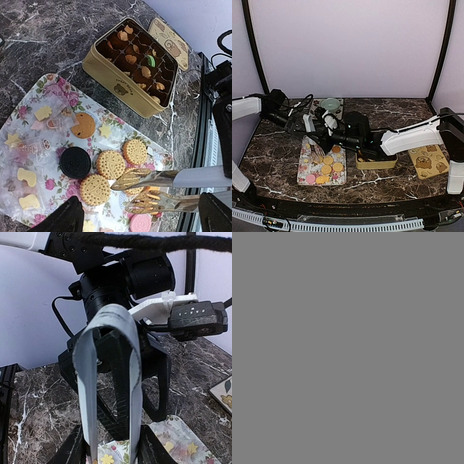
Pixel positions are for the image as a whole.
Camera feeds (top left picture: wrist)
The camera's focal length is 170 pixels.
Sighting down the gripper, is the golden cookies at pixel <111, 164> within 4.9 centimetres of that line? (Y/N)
N
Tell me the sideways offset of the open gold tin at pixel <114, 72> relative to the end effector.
44 millimetres to the left
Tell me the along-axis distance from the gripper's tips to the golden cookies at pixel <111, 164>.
134 millimetres
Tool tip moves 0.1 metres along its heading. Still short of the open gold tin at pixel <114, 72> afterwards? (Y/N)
Y
